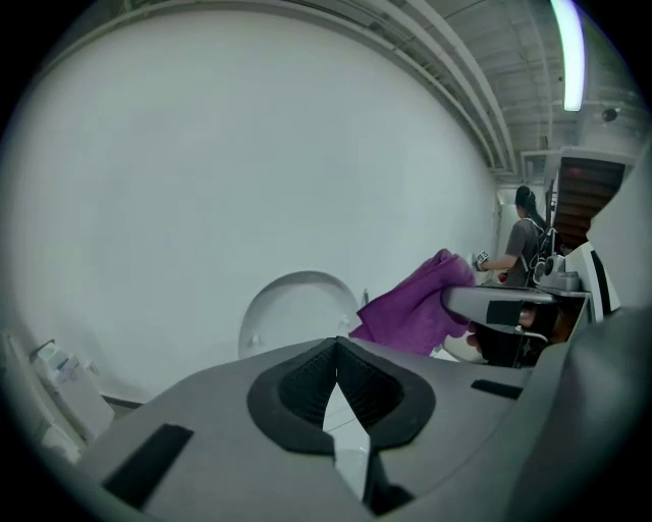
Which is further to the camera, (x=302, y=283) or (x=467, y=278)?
(x=302, y=283)

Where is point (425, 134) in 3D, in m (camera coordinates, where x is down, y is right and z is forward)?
(-0.968, 0.709, 0.880)

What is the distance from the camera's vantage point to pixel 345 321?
484 mm

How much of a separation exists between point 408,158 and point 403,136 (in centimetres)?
16.1

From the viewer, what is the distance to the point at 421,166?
2.914ft

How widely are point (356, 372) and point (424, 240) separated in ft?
3.696

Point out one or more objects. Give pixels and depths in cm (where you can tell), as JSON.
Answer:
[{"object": "cloth", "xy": [413, 305]}, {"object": "lid", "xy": [290, 312], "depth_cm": 39.9}]

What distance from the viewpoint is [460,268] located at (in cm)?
13.0

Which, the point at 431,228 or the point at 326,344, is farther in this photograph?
the point at 431,228

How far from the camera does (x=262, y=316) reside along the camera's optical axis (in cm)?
37.2

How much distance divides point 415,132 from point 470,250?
1.467 metres

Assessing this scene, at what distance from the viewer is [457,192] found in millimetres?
1175

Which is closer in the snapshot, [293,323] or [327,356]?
[327,356]

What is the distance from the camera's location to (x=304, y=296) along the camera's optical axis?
0.413 m

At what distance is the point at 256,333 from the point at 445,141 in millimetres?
1895

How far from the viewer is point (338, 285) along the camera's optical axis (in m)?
0.459

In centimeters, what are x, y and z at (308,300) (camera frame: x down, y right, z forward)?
(11.0, -6.7, 41.8)

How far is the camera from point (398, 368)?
6.4 centimetres
